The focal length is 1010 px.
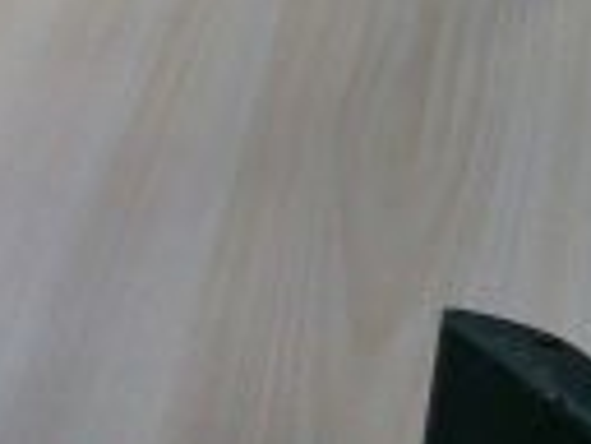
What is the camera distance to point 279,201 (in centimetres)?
23.4

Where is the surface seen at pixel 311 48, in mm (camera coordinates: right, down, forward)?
(3, -44, 269)

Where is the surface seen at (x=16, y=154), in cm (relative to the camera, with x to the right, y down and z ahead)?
(-6.7, -1.6, 23.5)

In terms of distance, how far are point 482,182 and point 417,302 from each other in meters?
0.04

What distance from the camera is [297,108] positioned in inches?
10.02

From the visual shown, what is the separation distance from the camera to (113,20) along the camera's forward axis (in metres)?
0.27

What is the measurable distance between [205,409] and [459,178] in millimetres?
85

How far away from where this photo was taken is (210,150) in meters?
0.24

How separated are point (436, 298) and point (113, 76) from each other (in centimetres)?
9.8

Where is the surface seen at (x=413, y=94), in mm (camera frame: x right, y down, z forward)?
(27, -30, 261)

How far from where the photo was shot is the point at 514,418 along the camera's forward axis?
0.306ft

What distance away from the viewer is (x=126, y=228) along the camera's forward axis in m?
0.22

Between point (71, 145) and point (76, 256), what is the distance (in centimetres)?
3.4

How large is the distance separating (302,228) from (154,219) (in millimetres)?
33

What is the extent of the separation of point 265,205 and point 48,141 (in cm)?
5.5

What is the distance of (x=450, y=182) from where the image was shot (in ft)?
0.80

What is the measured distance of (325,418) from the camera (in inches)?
7.88

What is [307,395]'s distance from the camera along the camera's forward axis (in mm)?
203
